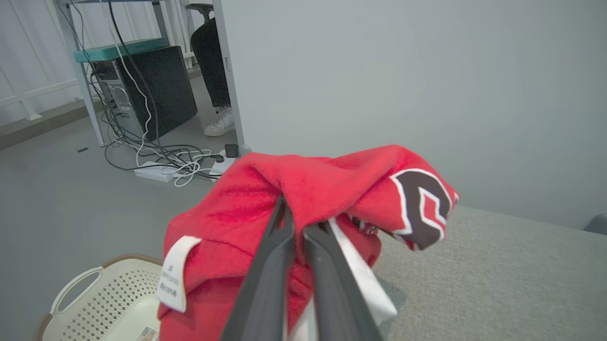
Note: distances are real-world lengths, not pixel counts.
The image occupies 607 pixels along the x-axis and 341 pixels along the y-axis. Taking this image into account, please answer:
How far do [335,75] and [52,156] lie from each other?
1.740 meters

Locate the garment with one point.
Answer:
[332, 190]

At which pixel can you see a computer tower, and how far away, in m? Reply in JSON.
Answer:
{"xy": [172, 90], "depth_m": 1.479}

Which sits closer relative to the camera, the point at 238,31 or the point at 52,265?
the point at 238,31

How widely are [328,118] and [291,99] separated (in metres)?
0.114

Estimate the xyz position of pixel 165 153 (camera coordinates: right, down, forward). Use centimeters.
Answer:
(-74.4, -15.1, 124.1)

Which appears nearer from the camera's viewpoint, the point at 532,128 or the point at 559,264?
the point at 559,264

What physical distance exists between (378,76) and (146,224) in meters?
0.898

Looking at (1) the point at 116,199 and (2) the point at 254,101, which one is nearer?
(2) the point at 254,101

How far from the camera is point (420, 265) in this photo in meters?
0.248

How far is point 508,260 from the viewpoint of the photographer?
0.249 metres

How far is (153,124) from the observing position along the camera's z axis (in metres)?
1.367

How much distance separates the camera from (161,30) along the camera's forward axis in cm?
141.3

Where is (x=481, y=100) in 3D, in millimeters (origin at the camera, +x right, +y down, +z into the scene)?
(367, -169, 469)

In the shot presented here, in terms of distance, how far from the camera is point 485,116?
0.482m

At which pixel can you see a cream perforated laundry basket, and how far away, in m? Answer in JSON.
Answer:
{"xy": [95, 298], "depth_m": 0.498}

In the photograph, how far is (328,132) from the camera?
642mm

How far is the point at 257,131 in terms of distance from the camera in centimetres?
73.5

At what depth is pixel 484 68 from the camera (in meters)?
0.439

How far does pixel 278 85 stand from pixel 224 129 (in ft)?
3.040
